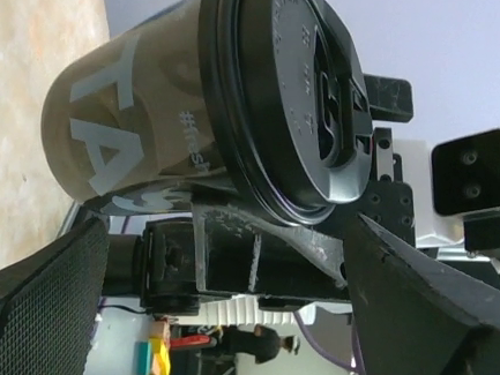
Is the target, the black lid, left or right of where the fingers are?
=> right
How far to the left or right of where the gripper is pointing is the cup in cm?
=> left 0.4
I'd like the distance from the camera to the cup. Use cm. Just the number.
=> 13.1
